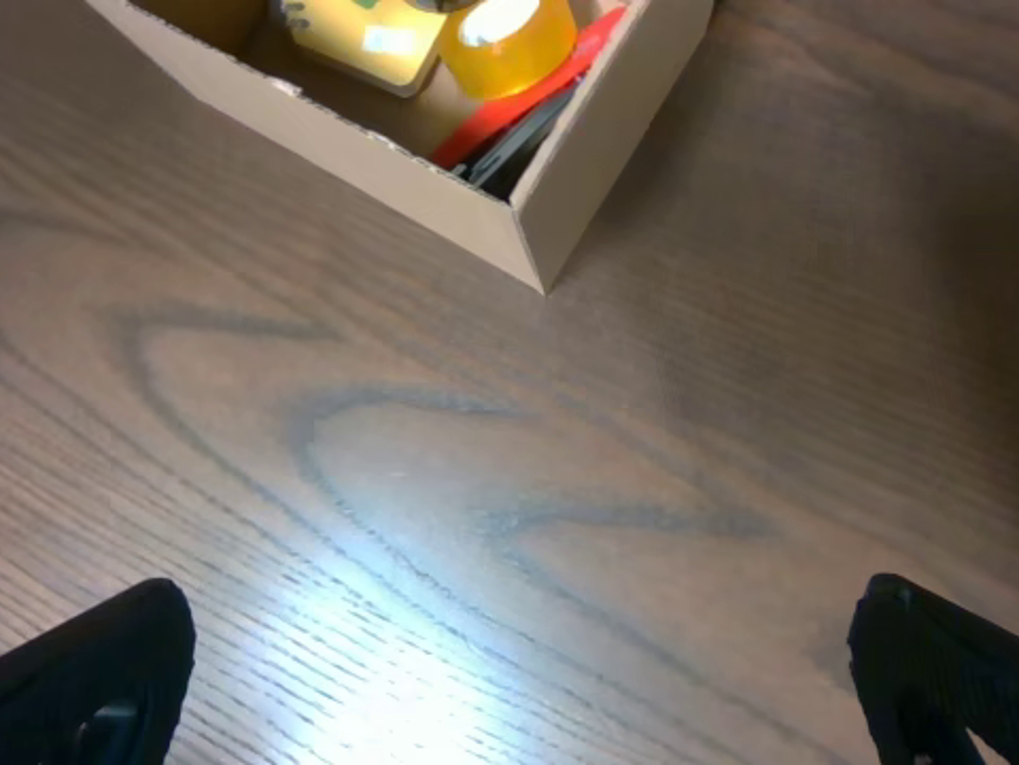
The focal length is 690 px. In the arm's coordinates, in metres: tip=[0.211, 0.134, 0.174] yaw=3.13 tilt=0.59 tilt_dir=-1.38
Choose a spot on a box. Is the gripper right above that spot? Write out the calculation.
Box: at (355, 128)
Going straight down, the gripper lands at: (573, 535)
Gap right in the image: about -0.057 m
Gap up in the image: about 0.121 m
Image right, in the arm's axes = (cos(yaw), sin(yaw)) = (cos(3.13), sin(3.13)) = (-1.000, 0.012)
Image up, in the arm's axes = (-sin(yaw), cos(yaw)) = (-0.012, -1.000)
Move = gap right * image right + gap up * image up = -0.057 * (-1.000, 0.012) + 0.121 * (-0.012, -1.000) = (0.056, -0.122) m
Goal = tip + move = (0.211, 0.134) + (0.056, -0.122) = (0.267, 0.012) m
Distance to move = sqrt(0.056^2 + (-0.122)^2) = 0.134 m
Lined up (within 0.02 m)? 0.134 >= 0.02, so no
